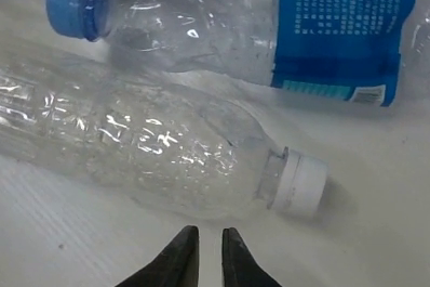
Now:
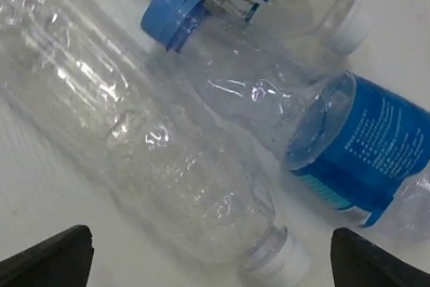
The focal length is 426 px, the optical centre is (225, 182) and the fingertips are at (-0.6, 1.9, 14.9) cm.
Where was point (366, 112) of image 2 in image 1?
out of view
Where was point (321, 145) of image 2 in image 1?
[272, 44]
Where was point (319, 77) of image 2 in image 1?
out of view
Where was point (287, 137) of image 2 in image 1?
[250, 54]
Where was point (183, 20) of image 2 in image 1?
[78, 1]
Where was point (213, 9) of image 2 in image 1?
out of view
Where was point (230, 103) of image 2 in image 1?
[170, 53]
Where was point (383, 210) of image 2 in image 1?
[396, 75]
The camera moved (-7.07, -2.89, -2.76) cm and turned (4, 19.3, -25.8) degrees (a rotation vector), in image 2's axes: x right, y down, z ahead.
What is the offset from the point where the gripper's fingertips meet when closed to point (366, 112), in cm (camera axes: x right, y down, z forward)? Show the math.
Same point in image 1: out of view, so can't triangulate
Depth ~ 22.0 cm
Right of the camera = (x - centre x) * depth / focal length = (366 - 225) * 22.0 / 426 = 7.3 cm
Down from the camera = (y - centre y) * depth / focal length = (112 - 182) * 22.0 / 426 = -3.6 cm
From the fingertips = (right, down, depth) - fingertips = (7.3, -3.6, 22.0) - (-0.6, 1.9, 14.9) = (7.9, -5.5, 7.1) cm
Is that point where the fingertips would close? no
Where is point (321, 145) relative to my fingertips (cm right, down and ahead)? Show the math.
Same point in image 1: (272, 44)
Lens distortion: small
Without the rotation = (272, 44) rotated by (-4, -19.3, 25.8) degrees = (181, 77)
Shift in x = 181 - 321 = -140 px
Pixels from centre = 181 - 225 = -44 px
Depth = (focal length * move right - pixels from centre * move ahead) / shift = (426 * (-7.07) - (-44) * (-2.76)) / (-140) = (-3011.82 - 121.44) / (-140) = -3133.26 / (-140) = 22.4 cm
Right of the camera = (x - centre x) * depth / focal length = (321 - 225) * 22.4 / 426 = 5.0 cm
Down from the camera = (y - centre y) * depth / focal length = (145 - 182) * 22.4 / 426 = -1.9 cm
From the fingertips = (right, down, depth) - fingertips = (5.0, -1.9, 22.4) - (-0.6, 1.9, 14.9) = (5.6, -3.8, 7.5) cm
Is that point where the fingertips would close? no
